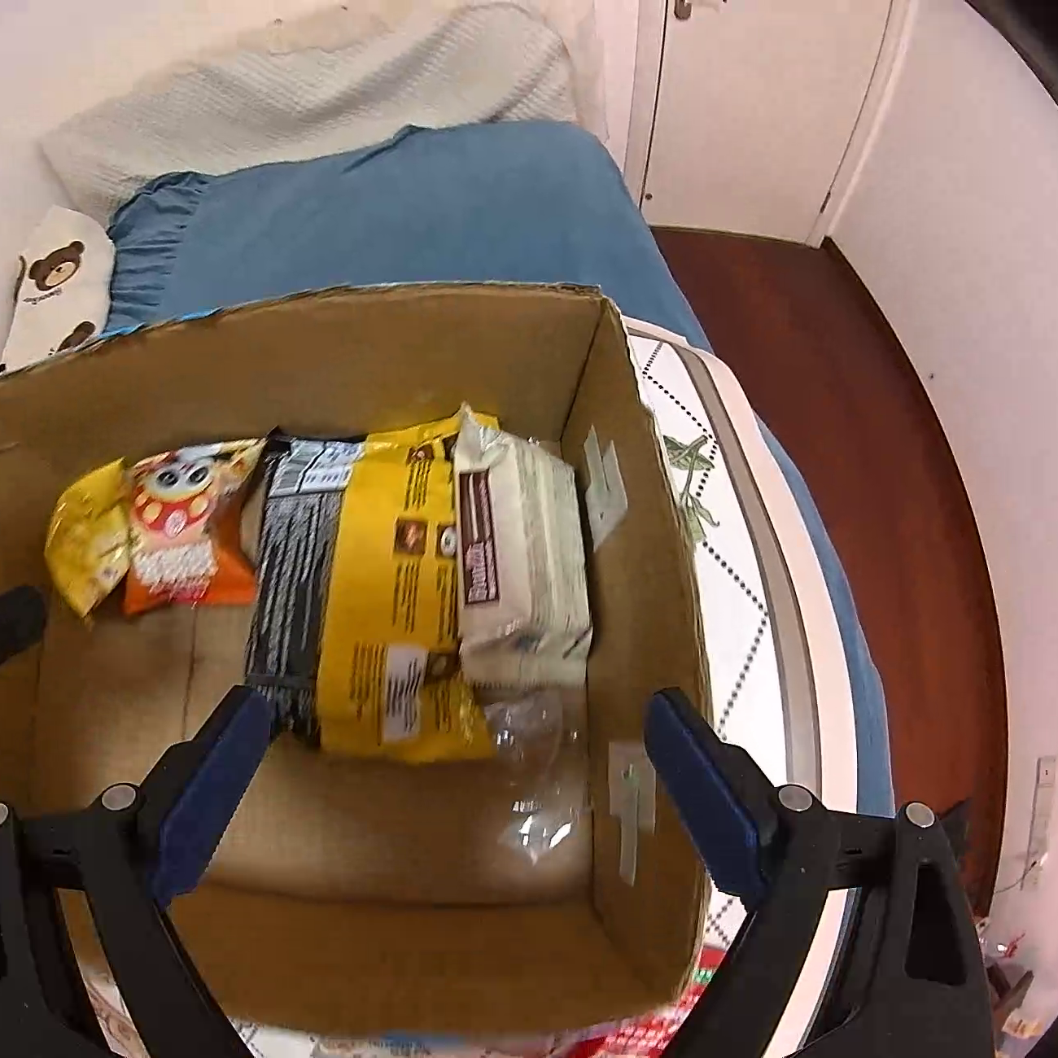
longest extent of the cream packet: 10.5cm
